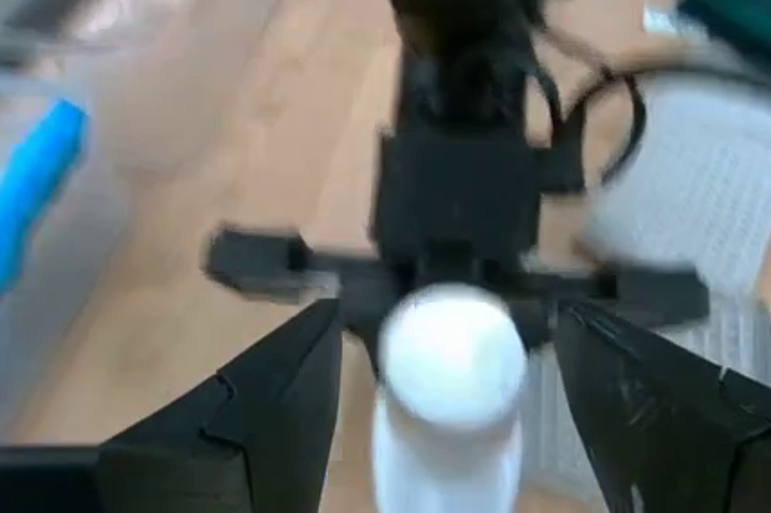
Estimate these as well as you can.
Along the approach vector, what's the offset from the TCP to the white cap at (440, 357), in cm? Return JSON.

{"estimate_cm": 2.5}

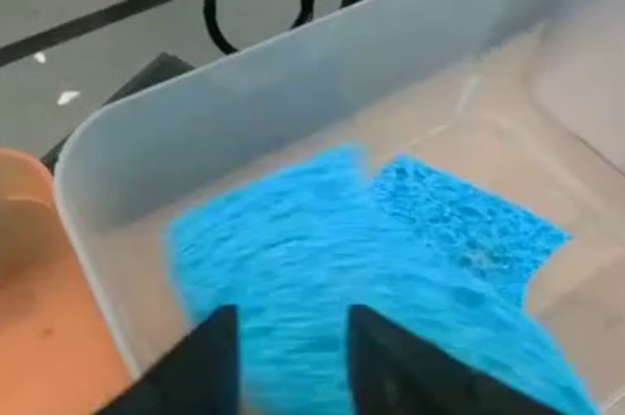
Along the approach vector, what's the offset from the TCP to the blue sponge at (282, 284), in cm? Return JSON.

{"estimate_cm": 2.9}

